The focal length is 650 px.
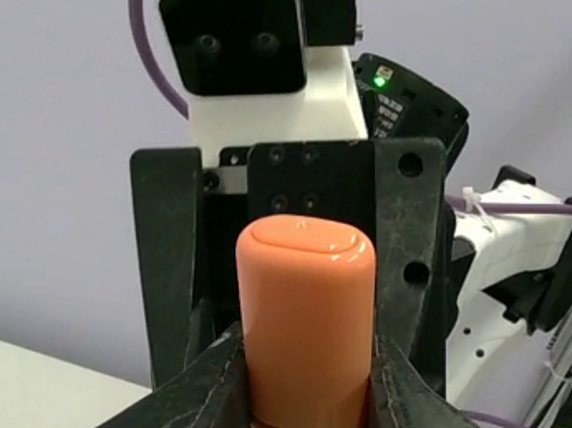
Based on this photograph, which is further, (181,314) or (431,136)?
(431,136)

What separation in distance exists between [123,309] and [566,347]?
55.4 centimetres

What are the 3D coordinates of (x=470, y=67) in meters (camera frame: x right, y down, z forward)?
(0.196, -0.155, 0.694)

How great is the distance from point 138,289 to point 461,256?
1.787ft

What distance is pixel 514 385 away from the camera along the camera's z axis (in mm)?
803

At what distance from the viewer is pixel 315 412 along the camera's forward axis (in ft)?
0.380

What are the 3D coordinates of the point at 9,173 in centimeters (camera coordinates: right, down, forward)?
(-32.0, -4.5, 78.9)

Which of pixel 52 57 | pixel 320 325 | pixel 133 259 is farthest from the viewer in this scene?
pixel 133 259

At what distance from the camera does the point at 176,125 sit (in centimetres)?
75.0

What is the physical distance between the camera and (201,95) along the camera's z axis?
228mm

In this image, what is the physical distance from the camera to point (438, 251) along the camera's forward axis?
0.618 feet

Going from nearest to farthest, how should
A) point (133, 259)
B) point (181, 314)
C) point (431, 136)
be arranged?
point (181, 314)
point (431, 136)
point (133, 259)

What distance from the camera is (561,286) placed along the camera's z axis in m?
0.512

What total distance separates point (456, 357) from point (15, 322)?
22.99 inches

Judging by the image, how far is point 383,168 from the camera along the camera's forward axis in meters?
0.193

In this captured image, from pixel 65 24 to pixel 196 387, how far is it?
27.58 inches

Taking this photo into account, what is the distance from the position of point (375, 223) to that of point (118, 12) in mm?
600

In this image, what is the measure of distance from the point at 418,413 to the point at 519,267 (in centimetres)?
40.4

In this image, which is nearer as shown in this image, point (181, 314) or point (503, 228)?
point (181, 314)

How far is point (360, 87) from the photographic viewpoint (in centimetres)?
27.9

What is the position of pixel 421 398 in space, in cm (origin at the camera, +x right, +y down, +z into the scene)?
(2.1, 2.8, 9.7)

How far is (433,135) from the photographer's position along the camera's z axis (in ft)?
0.916

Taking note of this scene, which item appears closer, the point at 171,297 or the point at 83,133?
the point at 171,297
